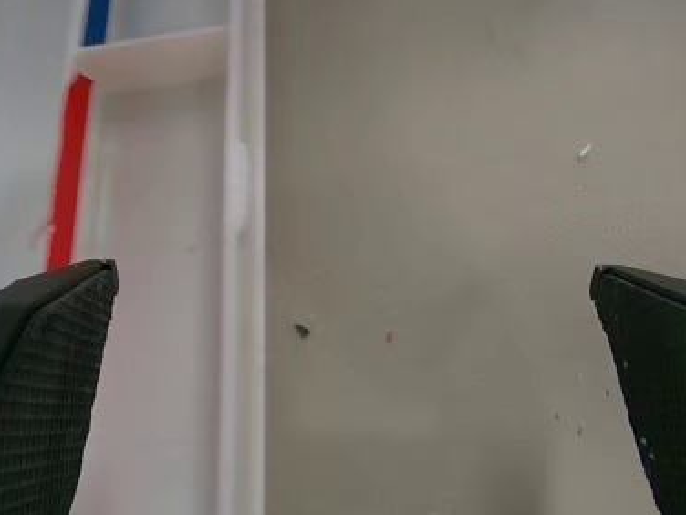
Which of the two, pixel (64, 247) or pixel (458, 492), is further from the camera? pixel (64, 247)
Find the distance between pixel (183, 378) and the camera. A rough figure will do. approx. 136mm
Can you measure pixel (134, 147) to pixel (90, 4)? A rough figure will do. approx. 38mm
Depth of pixel (90, 4) from the viewer? A rough figure will do. approx. 166mm
I'm trying to tell which is farther from the camera, pixel (134, 147) or pixel (384, 391). pixel (134, 147)
How far are pixel (183, 378) and pixel (64, 247) from each other? A rough figure will do. approx. 39mm
Pixel (458, 492) and pixel (384, 391): distance? A rough figure will do. approx. 21mm
